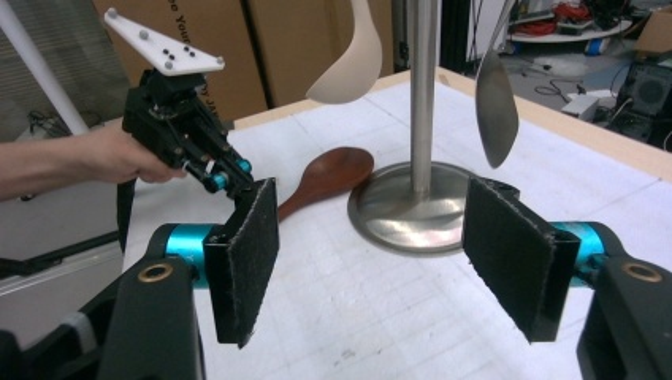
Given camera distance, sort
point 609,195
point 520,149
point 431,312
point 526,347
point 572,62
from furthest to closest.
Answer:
1. point 572,62
2. point 520,149
3. point 609,195
4. point 431,312
5. point 526,347

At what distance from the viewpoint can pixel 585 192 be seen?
32.7cm

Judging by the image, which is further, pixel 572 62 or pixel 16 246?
pixel 572 62

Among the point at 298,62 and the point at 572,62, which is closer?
the point at 298,62

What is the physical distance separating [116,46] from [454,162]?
1.77 meters

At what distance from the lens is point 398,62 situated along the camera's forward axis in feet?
7.33

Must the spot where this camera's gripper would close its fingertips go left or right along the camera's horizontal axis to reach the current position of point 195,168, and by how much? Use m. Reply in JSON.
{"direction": "left", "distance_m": 0.134}

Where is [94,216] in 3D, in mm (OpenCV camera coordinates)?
(-1100, 124, 1554)

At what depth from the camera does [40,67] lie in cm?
173.2

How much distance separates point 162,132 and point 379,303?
0.23 m

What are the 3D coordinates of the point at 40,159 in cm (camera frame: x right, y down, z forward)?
(-29.2, -3.0, 33.7)

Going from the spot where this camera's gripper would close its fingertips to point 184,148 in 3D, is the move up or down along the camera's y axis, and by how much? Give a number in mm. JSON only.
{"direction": "up", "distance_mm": 43}

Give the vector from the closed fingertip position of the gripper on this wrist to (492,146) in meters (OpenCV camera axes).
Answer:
(0.099, -0.036, 0.125)

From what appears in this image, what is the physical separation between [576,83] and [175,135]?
2383 millimetres

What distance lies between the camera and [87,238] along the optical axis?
1422mm

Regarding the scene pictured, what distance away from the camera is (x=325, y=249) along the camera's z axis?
0.32m

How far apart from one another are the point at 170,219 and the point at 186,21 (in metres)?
1.58

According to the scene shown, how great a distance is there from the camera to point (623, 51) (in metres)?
2.33

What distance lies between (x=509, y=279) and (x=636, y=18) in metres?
3.37

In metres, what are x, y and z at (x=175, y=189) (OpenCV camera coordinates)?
(-0.205, 0.000, 0.437)

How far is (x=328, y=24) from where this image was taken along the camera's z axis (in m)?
1.79

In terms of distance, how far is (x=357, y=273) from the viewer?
0.29 m

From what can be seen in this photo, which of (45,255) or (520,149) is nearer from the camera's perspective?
(520,149)

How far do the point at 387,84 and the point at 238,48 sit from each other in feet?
4.47

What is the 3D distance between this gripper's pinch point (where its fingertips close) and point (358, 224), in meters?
0.22

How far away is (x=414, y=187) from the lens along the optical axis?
0.34 metres

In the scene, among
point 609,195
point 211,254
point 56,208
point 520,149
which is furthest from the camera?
point 56,208
